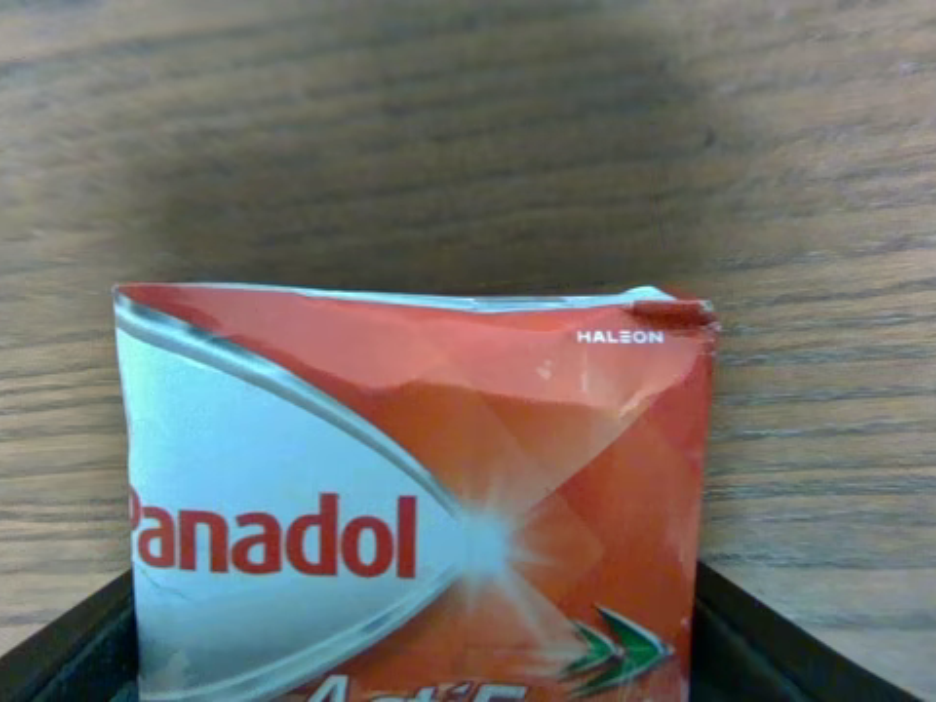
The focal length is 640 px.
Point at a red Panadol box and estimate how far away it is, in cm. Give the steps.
Pixel: (420, 486)
Edge pixels: (133, 492), (701, 492)
Size in pixels = 701 − 133 = 568 px
True size ≈ 6.3 cm
Distance = focal length × true size / size in pixels = 640 × 6.3 / 568 = 7.1 cm
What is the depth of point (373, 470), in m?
0.068
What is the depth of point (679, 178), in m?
0.102
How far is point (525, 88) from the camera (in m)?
0.105
